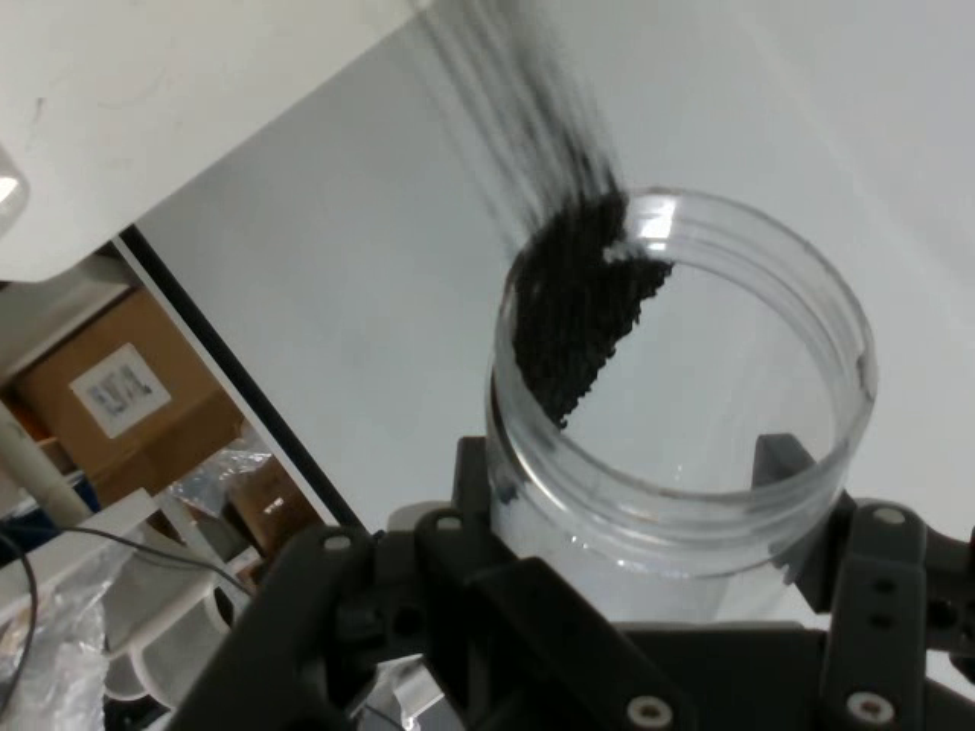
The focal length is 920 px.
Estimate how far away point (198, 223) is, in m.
1.113
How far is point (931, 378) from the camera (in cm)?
104.2
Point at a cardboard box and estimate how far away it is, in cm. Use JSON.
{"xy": [130, 399], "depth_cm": 130.3}
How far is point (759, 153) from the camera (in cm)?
101.7
